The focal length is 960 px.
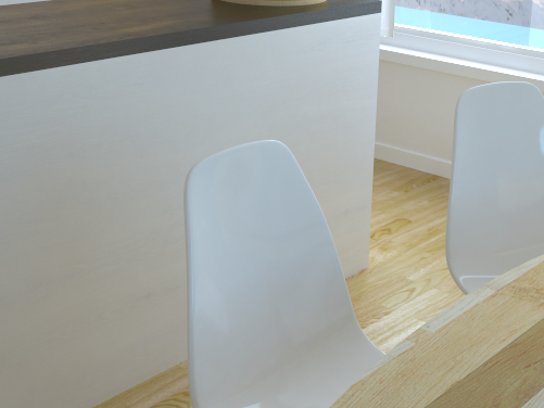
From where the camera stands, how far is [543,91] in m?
3.84

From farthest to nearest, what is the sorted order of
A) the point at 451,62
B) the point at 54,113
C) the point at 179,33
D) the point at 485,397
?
1. the point at 451,62
2. the point at 179,33
3. the point at 54,113
4. the point at 485,397

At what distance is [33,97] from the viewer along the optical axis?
2213 millimetres

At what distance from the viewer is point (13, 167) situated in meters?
2.23

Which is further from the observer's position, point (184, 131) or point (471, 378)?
point (184, 131)

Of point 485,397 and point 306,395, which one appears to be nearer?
point 485,397

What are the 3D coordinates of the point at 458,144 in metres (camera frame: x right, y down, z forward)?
(0.43, -0.13, 2.18)

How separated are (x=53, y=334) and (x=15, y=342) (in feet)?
0.34

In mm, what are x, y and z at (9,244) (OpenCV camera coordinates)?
(-592, 88, 2278)

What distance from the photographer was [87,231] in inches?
96.0

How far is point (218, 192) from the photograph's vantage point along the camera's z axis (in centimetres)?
171

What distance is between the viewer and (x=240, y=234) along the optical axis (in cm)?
175

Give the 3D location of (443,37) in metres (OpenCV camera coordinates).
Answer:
(0.77, -0.75, 4.24)

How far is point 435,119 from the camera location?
169 inches

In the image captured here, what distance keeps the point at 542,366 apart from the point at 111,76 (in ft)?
4.49

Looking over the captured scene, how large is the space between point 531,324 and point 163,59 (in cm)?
132

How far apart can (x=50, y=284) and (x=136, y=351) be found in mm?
378

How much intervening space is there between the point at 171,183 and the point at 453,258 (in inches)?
32.1

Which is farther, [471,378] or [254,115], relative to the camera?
[254,115]

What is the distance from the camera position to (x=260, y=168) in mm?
1776

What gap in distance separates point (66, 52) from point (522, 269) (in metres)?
1.17

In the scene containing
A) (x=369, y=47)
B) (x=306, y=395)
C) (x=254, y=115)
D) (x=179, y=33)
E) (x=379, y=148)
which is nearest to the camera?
(x=306, y=395)

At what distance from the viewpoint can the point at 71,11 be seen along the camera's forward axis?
8.89ft
